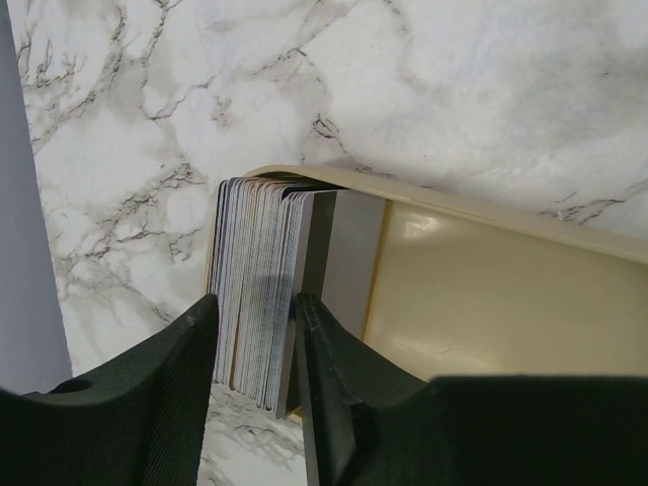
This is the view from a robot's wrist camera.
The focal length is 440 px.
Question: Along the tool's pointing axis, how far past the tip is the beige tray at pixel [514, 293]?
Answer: 0.010 metres

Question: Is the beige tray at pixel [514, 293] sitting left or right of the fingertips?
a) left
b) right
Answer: b

